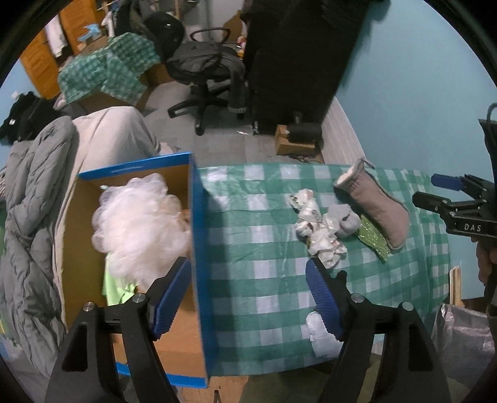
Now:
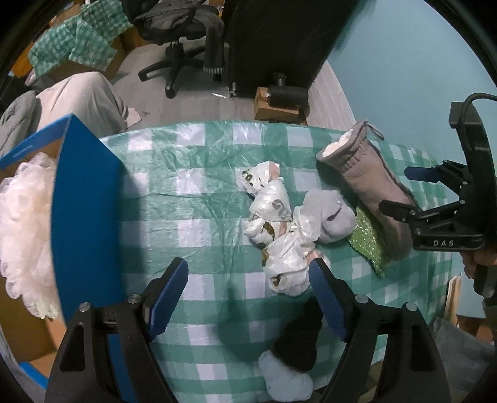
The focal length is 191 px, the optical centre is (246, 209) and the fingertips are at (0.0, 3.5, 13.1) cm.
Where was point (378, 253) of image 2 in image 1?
[380, 244]
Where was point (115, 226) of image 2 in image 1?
[204, 231]
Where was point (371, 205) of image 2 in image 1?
[370, 211]
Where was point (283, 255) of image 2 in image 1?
[319, 240]
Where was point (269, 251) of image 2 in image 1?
[311, 238]
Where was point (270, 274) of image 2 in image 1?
[313, 252]
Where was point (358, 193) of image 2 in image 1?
[361, 205]
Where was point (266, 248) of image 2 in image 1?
[309, 237]
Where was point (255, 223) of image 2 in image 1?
[302, 224]
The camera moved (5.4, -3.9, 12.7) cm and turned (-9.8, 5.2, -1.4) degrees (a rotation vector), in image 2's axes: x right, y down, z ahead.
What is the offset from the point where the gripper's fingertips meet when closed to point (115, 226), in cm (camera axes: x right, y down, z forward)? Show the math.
In image 1: (204, 231)
Lens distortion: too large to triangulate
Depth by eye ~ 18.4 cm
Right of the camera ~ -15.4 cm
Down from the camera ~ 2.0 cm
Offset = (right, down, depth) - fingertips = (-15.4, 2.0, 18.4) - (0.0, 3.5, 13.1) = (-15.4, -1.5, 5.3) cm
Between the fingers? no
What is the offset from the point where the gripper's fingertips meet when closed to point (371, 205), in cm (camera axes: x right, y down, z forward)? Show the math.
In image 1: (370, 211)
Lens distortion: too large to triangulate
Depth by eye ~ 19.2 cm
Right of the camera ~ 14.8 cm
Down from the camera ~ -0.5 cm
Offset = (right, down, depth) - fingertips = (14.8, -0.5, 19.2) - (0.0, 3.5, 13.1) = (14.8, -4.0, 6.1) cm
Between the fingers? no
